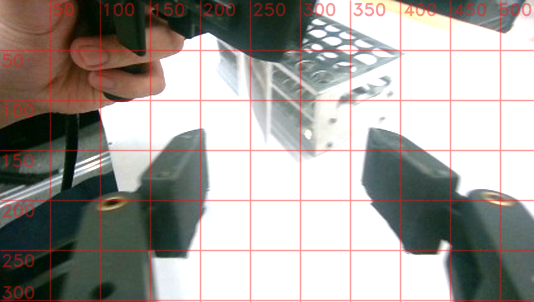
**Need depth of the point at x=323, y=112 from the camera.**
roughly 23.3 centimeters

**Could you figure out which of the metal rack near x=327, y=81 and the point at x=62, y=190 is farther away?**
the point at x=62, y=190

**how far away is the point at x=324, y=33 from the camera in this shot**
roughly 28.6 centimeters

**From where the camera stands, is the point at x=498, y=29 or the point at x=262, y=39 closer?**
the point at x=262, y=39

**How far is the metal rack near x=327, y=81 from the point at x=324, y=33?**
roughly 8.9 centimeters

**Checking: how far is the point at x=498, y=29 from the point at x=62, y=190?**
roughly 211.2 centimeters

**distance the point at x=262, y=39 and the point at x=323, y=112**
roughly 14.2 centimeters

